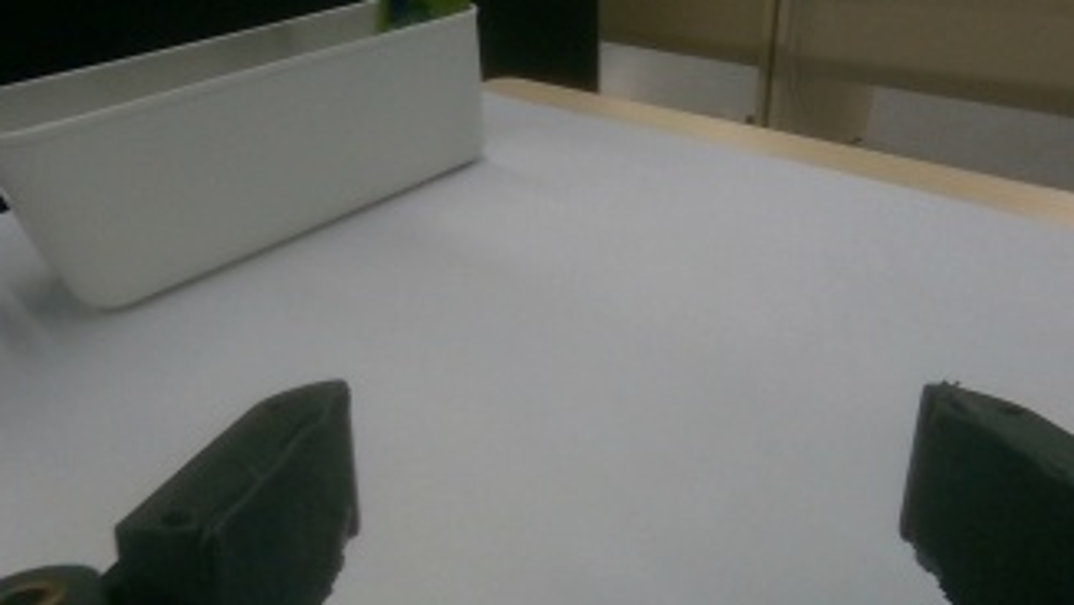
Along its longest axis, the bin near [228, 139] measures 10.2 in.
